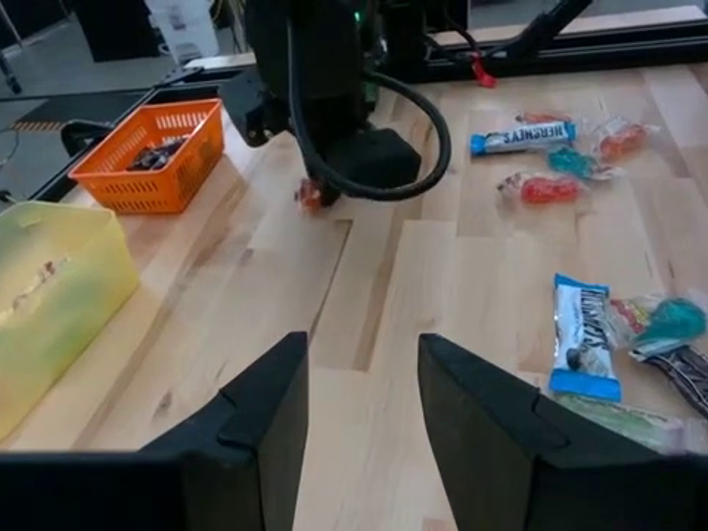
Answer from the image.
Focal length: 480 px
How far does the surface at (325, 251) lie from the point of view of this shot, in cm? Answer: 39.4 centimetres
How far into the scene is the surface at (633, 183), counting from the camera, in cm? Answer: 40.2 centimetres
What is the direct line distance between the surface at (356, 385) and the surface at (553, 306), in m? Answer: 0.140 metres
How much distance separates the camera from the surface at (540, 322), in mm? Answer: 312 millimetres
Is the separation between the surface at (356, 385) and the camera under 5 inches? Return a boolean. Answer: False
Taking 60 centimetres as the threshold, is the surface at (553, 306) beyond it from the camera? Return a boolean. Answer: False
